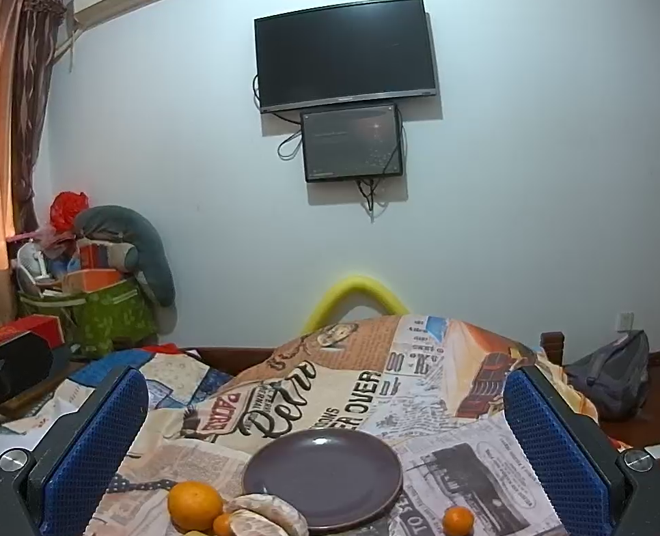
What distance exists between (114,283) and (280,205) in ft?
2.69

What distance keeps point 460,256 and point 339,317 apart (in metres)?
0.58

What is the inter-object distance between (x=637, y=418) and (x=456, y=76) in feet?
5.21

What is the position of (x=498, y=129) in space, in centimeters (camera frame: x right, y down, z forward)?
(68.9, -56.0, 156.6)

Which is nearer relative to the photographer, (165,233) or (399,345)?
(399,345)

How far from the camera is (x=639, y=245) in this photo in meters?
1.54

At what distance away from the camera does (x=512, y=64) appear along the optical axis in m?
1.49

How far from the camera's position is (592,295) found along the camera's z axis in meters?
1.63

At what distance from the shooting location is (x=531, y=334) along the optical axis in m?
1.71

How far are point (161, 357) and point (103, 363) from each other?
19.2 cm

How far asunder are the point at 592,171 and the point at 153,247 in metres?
1.98

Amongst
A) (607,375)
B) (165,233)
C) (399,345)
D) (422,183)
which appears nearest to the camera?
(399,345)

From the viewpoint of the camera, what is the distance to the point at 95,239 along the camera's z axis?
1.78m

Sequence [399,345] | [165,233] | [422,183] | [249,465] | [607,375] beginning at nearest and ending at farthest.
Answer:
[249,465], [399,345], [607,375], [422,183], [165,233]

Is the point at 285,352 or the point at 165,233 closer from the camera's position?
the point at 285,352

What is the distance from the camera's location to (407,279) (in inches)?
69.25

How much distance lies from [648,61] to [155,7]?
7.901ft

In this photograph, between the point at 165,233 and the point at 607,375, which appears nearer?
the point at 607,375

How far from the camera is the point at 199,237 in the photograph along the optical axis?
1.89 m

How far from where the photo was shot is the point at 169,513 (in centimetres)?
38.9

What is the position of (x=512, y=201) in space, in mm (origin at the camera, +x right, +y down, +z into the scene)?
(752, -271, 1614)

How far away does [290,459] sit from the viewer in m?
0.52

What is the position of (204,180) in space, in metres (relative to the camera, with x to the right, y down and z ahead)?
(-0.569, -0.394, 1.835)
